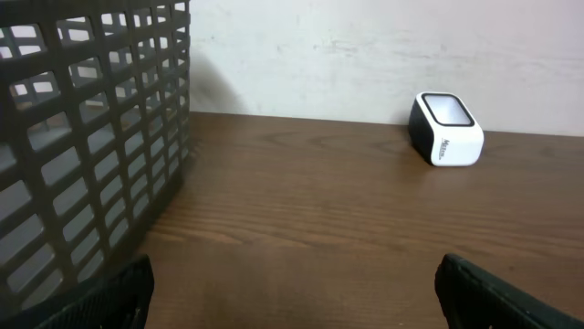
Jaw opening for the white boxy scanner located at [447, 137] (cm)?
About 12.0 cm.
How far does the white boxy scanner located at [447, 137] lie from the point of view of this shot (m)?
About 0.457 m.
